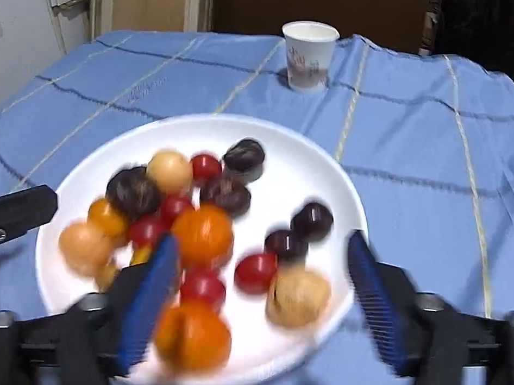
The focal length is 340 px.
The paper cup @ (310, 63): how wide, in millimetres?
Around 62 mm, I'd say.

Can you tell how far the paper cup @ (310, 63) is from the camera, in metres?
Around 0.416 m.

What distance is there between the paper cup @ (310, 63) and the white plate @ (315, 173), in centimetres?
The distance is about 18.4 cm.

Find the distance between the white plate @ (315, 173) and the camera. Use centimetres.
Roughly 28.8 cm.

